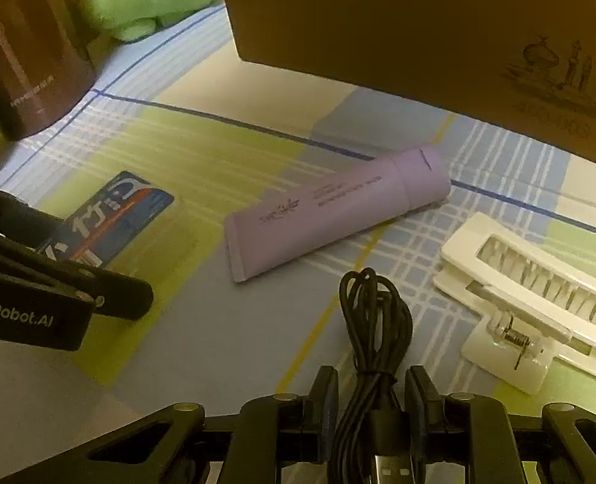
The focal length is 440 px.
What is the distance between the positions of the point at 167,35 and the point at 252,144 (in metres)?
0.228

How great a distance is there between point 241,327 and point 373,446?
94mm

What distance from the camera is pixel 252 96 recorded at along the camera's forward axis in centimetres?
30.9

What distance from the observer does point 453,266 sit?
0.177 meters

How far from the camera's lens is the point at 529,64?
0.668 feet

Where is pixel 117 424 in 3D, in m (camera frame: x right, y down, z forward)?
(-0.080, 0.076, 0.173)

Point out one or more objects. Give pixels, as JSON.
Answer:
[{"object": "coiled cable", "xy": [372, 336]}]

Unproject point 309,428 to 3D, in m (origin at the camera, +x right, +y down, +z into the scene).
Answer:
(0.002, 0.040, 0.092)

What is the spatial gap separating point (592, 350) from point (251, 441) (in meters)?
0.144

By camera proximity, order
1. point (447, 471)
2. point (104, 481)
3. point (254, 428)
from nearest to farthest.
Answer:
1. point (104, 481)
2. point (254, 428)
3. point (447, 471)

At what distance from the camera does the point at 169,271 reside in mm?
222

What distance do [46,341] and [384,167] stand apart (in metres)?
0.160

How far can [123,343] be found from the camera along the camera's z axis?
0.200m

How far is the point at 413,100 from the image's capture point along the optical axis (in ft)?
0.902

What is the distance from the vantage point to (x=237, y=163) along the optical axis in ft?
0.874

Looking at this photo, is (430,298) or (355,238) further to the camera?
(355,238)

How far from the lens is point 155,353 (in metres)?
0.193

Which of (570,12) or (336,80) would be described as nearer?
(570,12)
